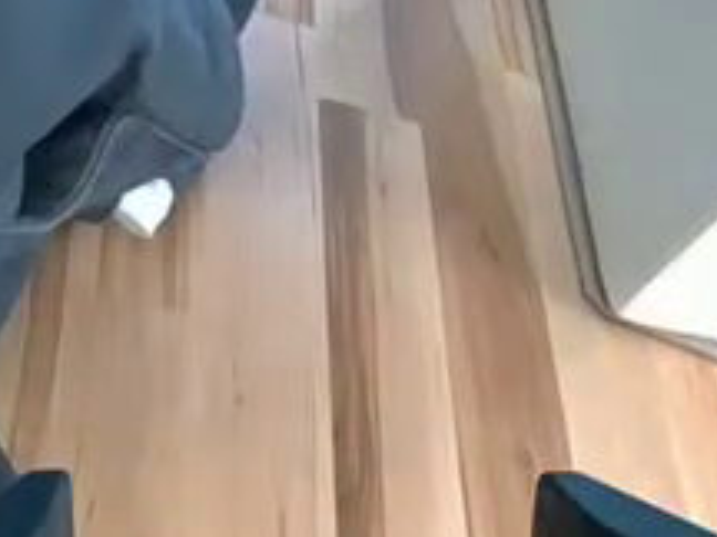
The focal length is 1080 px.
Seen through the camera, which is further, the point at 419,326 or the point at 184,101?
the point at 419,326

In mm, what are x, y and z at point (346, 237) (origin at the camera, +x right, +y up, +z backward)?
(-5, 11, -398)

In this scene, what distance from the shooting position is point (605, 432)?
1.292 ft

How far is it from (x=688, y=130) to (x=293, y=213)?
14.1 cm

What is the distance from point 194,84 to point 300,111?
0.435 feet

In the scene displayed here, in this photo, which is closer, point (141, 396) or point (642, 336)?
point (141, 396)

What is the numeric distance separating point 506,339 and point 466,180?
0.075m

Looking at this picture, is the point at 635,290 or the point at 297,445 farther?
the point at 635,290

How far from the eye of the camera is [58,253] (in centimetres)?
34.0

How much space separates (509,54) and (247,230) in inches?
7.37

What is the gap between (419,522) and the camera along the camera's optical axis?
337 millimetres

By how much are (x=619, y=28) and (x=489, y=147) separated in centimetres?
7.0

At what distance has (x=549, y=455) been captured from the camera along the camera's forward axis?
14.80 inches

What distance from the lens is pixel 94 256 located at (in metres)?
0.345

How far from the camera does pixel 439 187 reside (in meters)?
0.436

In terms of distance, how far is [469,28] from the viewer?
50.9 cm

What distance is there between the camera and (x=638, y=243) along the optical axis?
0.412 m

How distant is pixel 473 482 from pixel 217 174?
14.0 cm

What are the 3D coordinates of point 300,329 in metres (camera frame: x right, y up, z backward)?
(-0.020, -0.021, -0.363)

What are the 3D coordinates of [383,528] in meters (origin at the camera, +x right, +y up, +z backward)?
(0.007, -0.080, -0.330)

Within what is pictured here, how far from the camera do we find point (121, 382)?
1.055ft
